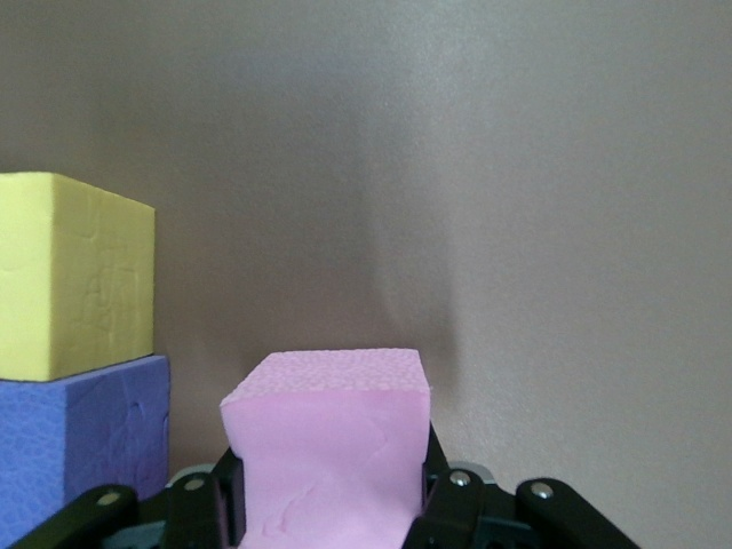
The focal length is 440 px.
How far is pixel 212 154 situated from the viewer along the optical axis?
193 mm

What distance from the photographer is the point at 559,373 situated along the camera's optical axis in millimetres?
185

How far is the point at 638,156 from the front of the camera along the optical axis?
0.611 feet

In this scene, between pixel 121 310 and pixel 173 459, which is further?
pixel 173 459

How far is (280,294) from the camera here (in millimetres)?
190

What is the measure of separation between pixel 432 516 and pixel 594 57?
19.2 centimetres

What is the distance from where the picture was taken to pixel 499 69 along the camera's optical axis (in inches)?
7.46

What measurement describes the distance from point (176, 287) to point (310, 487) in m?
0.111

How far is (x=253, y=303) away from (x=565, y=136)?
151 mm

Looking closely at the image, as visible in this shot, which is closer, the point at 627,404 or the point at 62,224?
the point at 62,224

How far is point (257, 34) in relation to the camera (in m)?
0.194

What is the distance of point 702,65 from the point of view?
18.6 centimetres

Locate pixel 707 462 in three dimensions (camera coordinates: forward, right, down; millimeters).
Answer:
(182, 141, 77)

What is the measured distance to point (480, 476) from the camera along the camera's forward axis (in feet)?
0.374

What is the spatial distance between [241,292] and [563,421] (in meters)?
0.147

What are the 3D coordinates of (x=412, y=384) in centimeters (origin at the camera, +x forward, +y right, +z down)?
(12.5, 1.2, 3.1)

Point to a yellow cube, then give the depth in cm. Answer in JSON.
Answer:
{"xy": [71, 273], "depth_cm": 14.0}

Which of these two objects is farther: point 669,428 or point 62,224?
point 669,428

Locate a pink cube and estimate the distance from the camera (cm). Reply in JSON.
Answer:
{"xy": [328, 452], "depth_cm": 12.1}
